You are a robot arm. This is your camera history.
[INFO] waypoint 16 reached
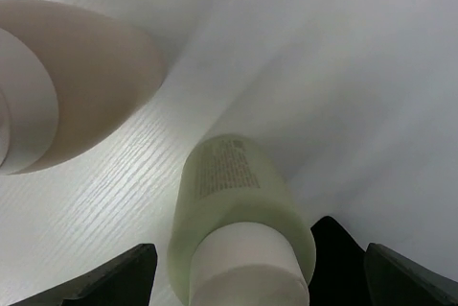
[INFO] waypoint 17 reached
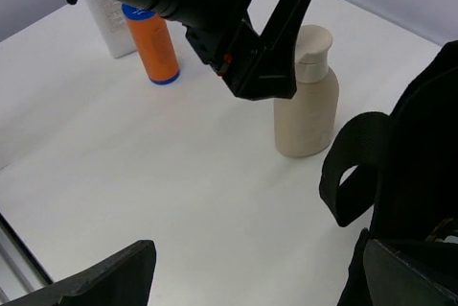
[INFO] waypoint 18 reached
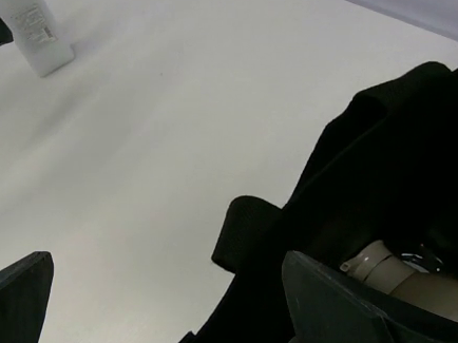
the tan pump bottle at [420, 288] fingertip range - 29.5cm
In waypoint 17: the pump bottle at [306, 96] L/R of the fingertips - right
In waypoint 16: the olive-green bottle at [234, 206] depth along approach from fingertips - 1.8cm
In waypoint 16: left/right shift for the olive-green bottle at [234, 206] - 1.0cm left
